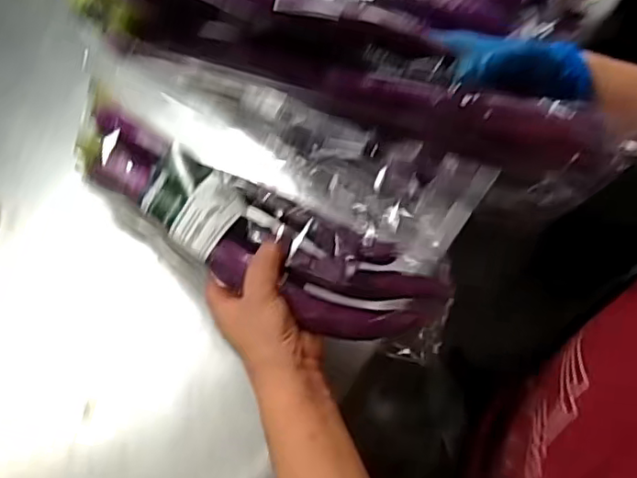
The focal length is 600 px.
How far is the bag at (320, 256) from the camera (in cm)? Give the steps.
Endpoints: (76, 143), (440, 325)
True size ≈ 32.2 cm
Size in the image = √((440 − 76)² + (325 − 143)²) = 407 px
Distance from the camera = focal length × true size ÷ size in the image = 600 × 32.2 ÷ 407 = 47.5 cm
